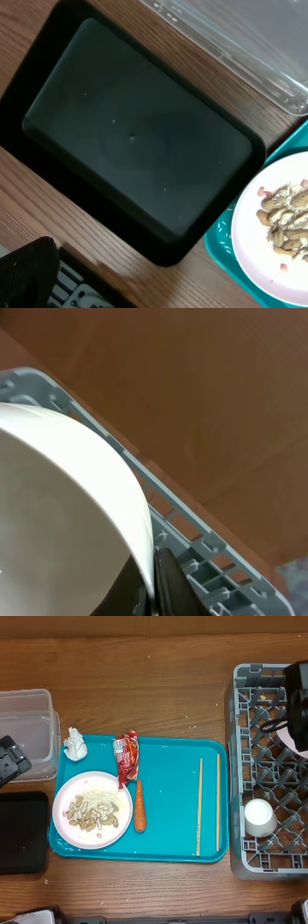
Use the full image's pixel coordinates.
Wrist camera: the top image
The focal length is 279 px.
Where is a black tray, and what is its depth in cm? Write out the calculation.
Pixel: (122, 146)
Edge pixels: (24, 58), (221, 212)
Apparent size = √((221 − 24)² + (212 − 58)²) = 250 px
True size ≈ 27.3 cm
Distance from the camera = focal length × true size / apparent size = 279 × 27.3 / 250 = 30.5 cm
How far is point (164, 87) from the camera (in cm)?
32.1
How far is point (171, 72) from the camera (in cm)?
31.8
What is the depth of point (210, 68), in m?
0.31
